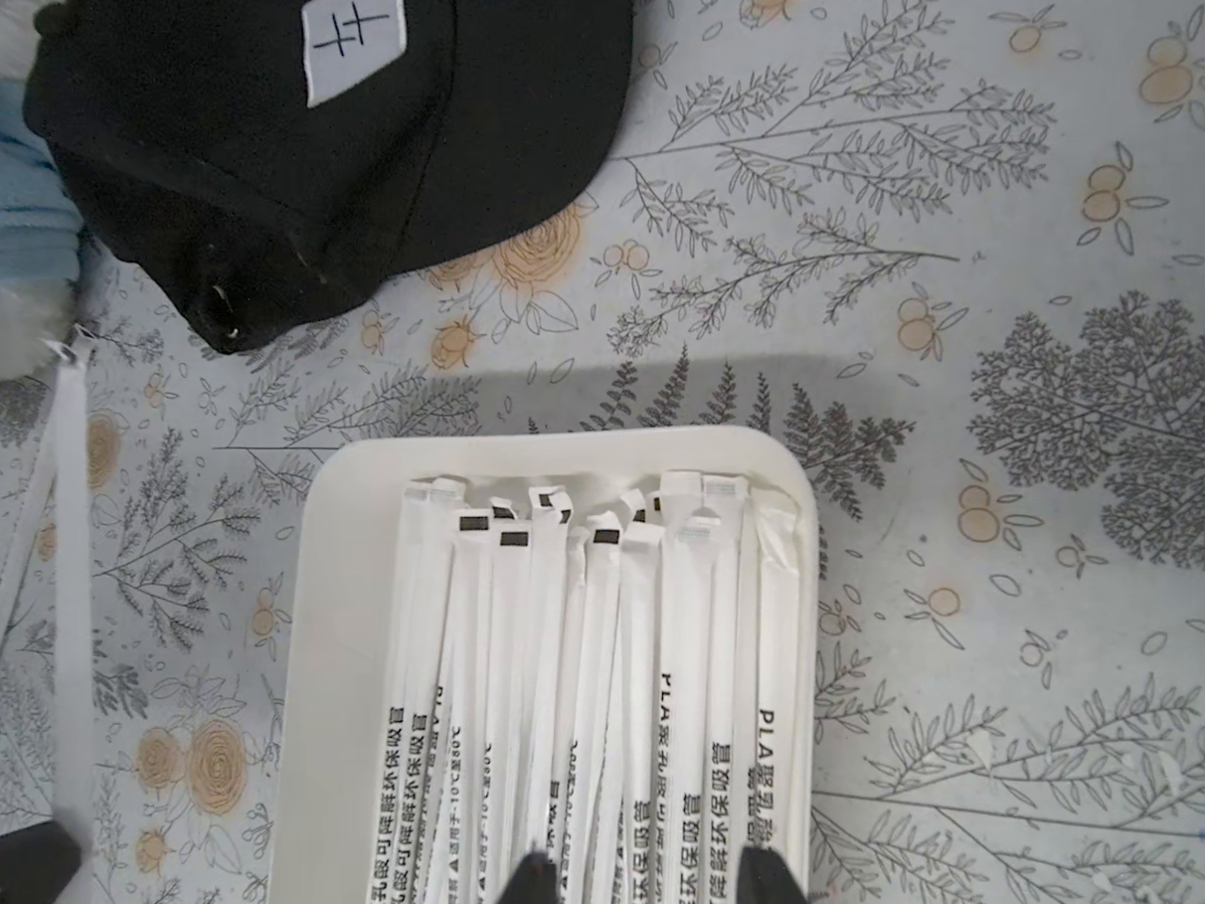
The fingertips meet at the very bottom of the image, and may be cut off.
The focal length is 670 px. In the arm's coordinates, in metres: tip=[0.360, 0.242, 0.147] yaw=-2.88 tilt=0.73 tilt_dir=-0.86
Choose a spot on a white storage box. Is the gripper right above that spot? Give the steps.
White storage box: pixel (594, 462)
Where the gripper would land: (792, 756)
Gap right in the image: about -0.061 m
Gap up in the image: about 0.088 m
Image right, in the arm's axes = (cos(yaw), sin(yaw)) = (cos(-2.88), sin(-2.88)) = (-0.966, -0.259)
Image up, in the arm's axes = (-sin(yaw), cos(yaw)) = (0.259, -0.966)
Move = gap right * image right + gap up * image up = -0.061 * (-0.966, -0.259) + 0.088 * (0.259, -0.966) = (0.082, -0.069) m
New position = tip + move = (0.360, 0.242) + (0.082, -0.069) = (0.442, 0.173) m
Distance to move = sqrt(0.082^2 + (-0.069)^2) = 0.107 m
Lined up (within 0.02 m)? 0.107 >= 0.02, so no
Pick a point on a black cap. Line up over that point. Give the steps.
Black cap: pixel (282, 168)
Where the gripper would land: (792, 756)
Gap right in the image: about -0.174 m
Gap up in the image: about 0.194 m
Image right, in the arm's axes = (cos(yaw), sin(yaw)) = (cos(-2.88), sin(-2.88)) = (-0.966, -0.259)
Image up, in the arm's axes = (-sin(yaw), cos(yaw)) = (0.259, -0.966)
Move = gap right * image right + gap up * image up = -0.174 * (-0.966, -0.259) + 0.194 * (0.259, -0.966) = (0.218, -0.142) m
New position = tip + move = (0.360, 0.242) + (0.218, -0.142) = (0.578, 0.100) m
Distance to move = sqrt(0.218^2 + (-0.142)^2) = 0.260 m
Already lined up (within 0.02 m)? 0.260 >= 0.02, so no
